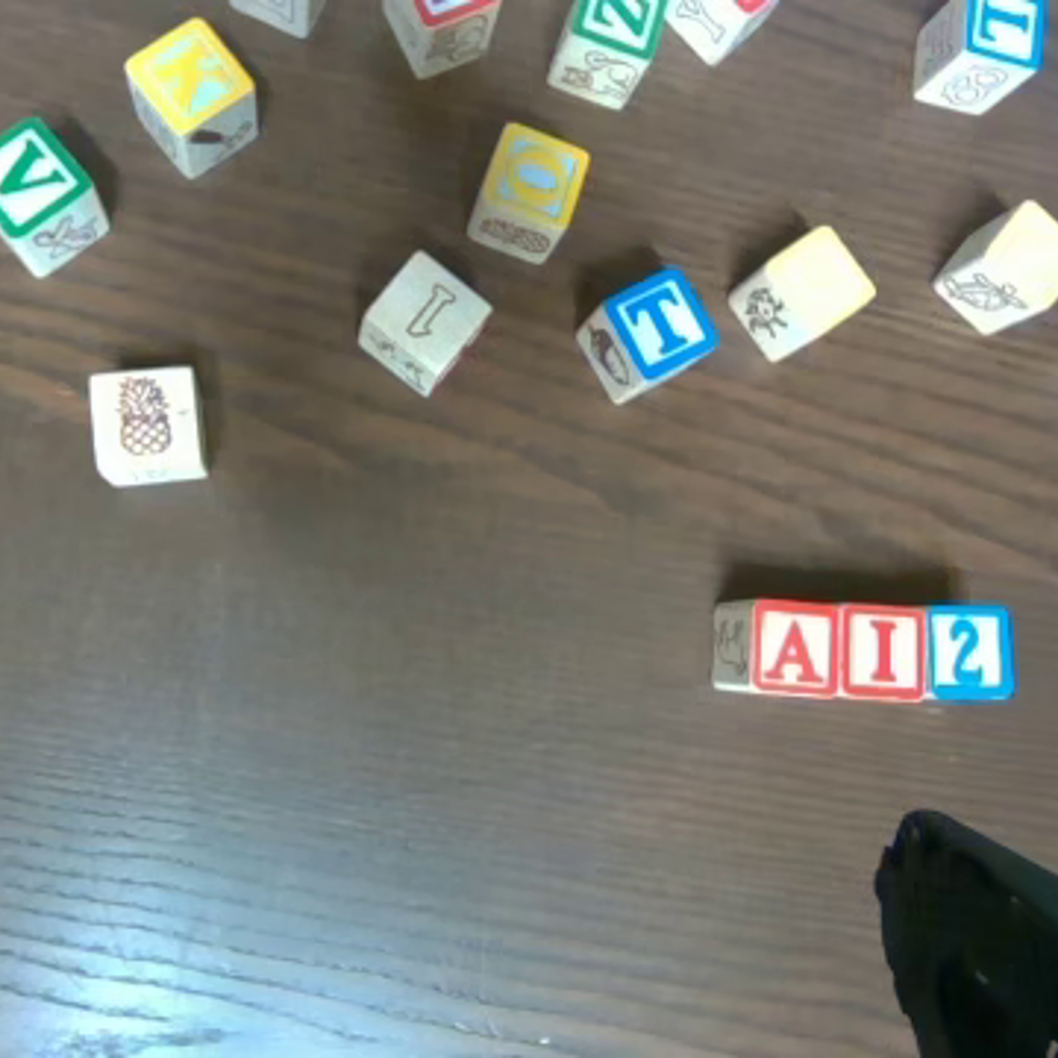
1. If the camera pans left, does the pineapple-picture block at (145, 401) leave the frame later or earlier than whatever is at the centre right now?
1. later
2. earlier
1
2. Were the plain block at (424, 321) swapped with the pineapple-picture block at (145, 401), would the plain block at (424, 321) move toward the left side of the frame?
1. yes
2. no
1
